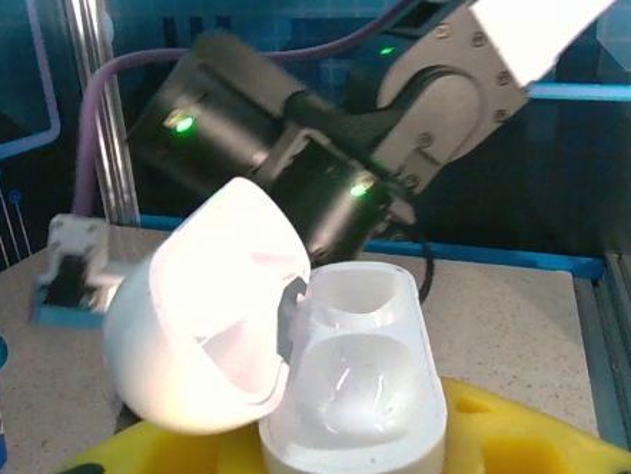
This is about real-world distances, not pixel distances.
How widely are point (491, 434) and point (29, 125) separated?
0.823m

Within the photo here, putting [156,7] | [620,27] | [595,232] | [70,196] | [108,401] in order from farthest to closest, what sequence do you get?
[70,196]
[156,7]
[595,232]
[620,27]
[108,401]

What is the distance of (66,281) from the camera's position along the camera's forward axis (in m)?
0.252

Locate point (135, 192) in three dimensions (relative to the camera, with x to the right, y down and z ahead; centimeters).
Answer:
(-29.1, -7.3, 91.8)

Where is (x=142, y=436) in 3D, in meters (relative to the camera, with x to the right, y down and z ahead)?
(-0.021, 0.024, 0.070)

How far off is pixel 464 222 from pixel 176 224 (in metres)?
0.442

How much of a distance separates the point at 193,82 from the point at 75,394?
0.378 m

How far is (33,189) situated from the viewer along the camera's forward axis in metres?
0.780

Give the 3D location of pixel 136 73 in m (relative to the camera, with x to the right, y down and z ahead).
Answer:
(-0.265, -0.243, 0.831)

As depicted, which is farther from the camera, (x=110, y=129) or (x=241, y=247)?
(x=110, y=129)

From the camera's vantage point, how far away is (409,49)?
0.761 ft

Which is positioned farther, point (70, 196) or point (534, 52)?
point (70, 196)

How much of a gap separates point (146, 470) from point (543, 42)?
245 millimetres

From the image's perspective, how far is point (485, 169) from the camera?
0.712 metres

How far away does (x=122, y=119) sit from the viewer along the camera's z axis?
866 millimetres

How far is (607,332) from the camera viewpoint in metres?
0.559

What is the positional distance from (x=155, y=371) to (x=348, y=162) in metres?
0.204

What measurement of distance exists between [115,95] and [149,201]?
176 millimetres

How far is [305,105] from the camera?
24.1 centimetres

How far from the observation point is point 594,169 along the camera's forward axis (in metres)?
0.665

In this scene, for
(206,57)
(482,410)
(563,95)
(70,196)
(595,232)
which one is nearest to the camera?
(482,410)

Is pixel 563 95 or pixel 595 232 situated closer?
pixel 563 95

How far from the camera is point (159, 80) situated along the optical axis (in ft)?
2.698
